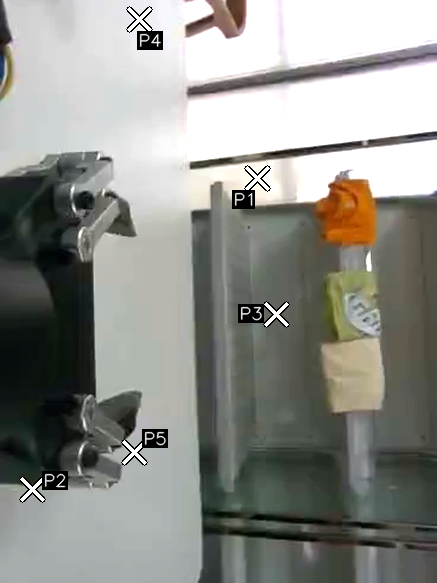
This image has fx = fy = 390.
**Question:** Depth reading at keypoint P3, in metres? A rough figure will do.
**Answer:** 1.49

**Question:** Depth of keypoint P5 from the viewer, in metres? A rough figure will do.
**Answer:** 0.39

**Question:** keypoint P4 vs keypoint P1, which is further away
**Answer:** keypoint P1

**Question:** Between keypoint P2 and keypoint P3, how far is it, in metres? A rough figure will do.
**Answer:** 1.30

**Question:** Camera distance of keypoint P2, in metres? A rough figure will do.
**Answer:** 0.24

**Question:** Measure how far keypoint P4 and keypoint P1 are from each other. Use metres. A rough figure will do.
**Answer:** 0.78

